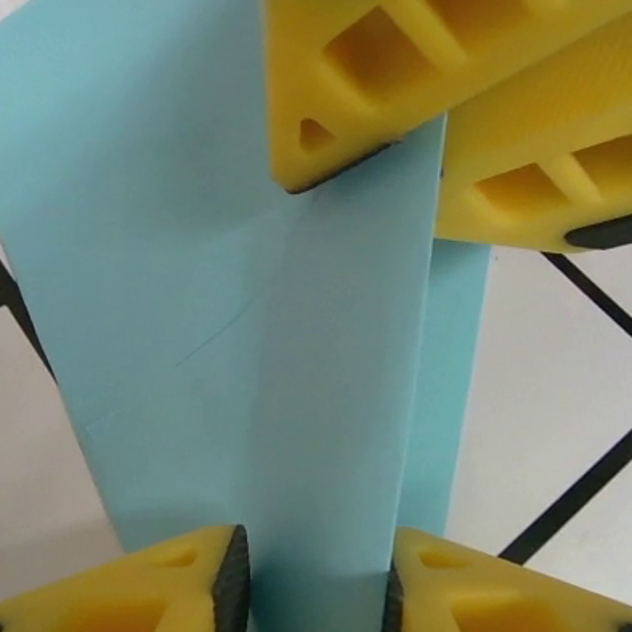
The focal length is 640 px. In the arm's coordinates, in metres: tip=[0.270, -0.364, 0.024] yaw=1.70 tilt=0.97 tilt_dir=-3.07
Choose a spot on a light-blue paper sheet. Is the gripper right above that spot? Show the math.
Light-blue paper sheet: at (259, 345)
Going straight down, the gripper lands at: (309, 555)
Error right in the image: about -0.009 m
Error up in the image: about 0.039 m
Image right, in the arm's axes = (cos(yaw), sin(yaw)) = (cos(1.70), sin(1.70)) = (-0.129, 0.992)
Image up, in the arm's axes = (-sin(yaw), cos(yaw)) = (-0.992, -0.129)
Move = error right * image right + error up * image up = -0.009 * (-0.129, 0.992) + 0.039 * (-0.992, -0.129) = (-0.038, -0.014) m
New position = tip + move = (0.270, -0.364) + (-0.038, -0.014) = (0.232, -0.378) m
Length of the move = sqrt((-0.038)^2 + (-0.014)^2) = 0.040 m
Lined up (within 0.02 m)? 0.040 >= 0.02, so no
